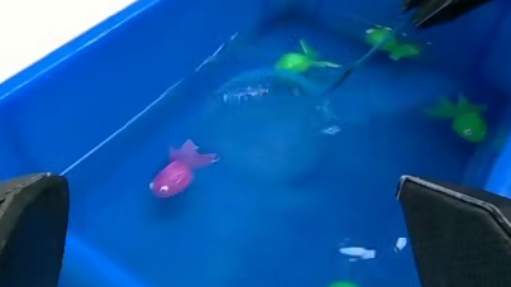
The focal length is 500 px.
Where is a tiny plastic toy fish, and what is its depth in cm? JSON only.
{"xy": [292, 62], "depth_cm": 32.0}
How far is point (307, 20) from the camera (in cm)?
34.6
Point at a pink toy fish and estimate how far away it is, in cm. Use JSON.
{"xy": [175, 178], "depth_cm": 24.2}
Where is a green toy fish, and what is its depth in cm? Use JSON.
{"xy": [469, 125], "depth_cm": 27.2}
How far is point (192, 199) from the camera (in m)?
0.245
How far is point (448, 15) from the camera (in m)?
0.250
